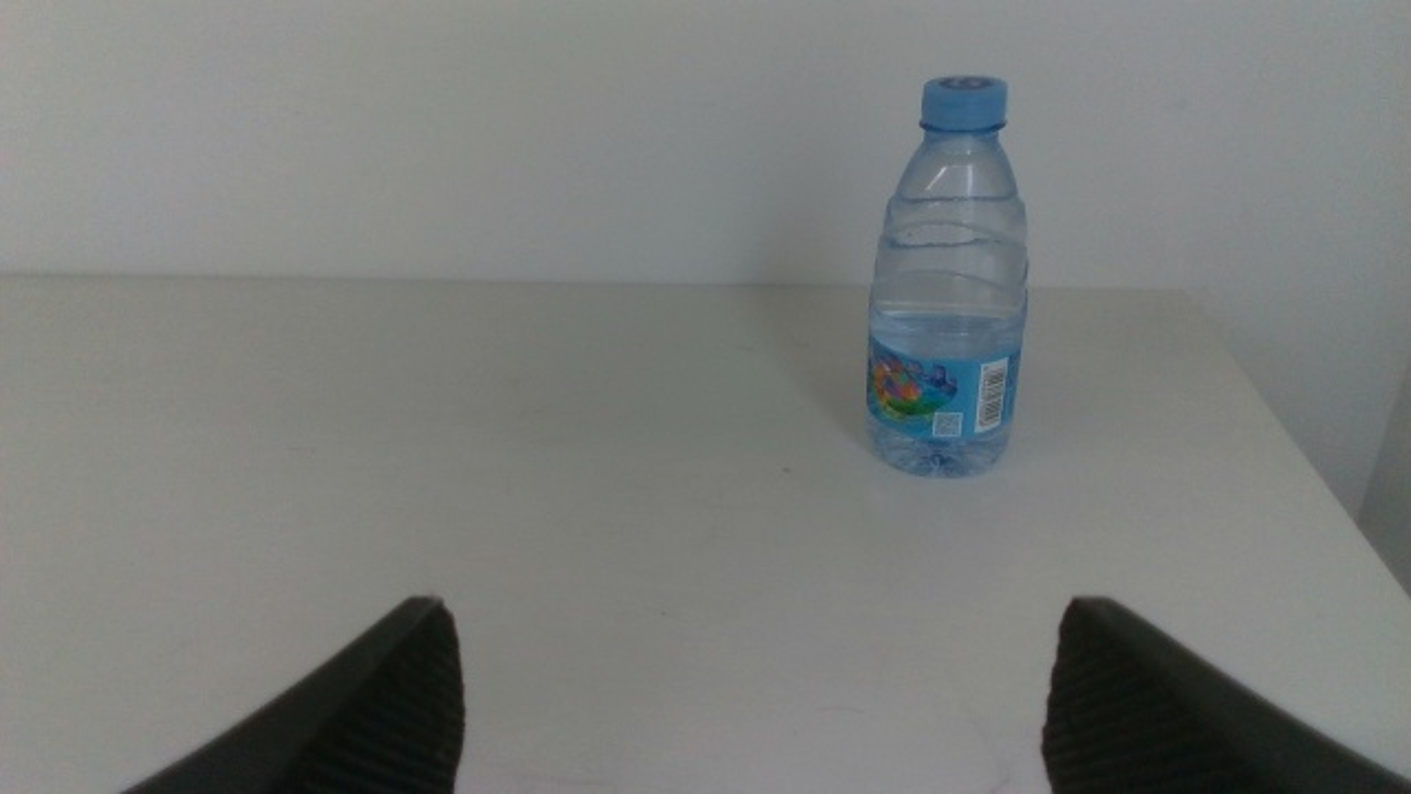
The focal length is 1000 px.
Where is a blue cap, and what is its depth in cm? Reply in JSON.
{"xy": [962, 100], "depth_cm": 37.4}
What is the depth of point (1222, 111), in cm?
56.9
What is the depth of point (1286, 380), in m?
0.643
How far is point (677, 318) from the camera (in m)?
0.611
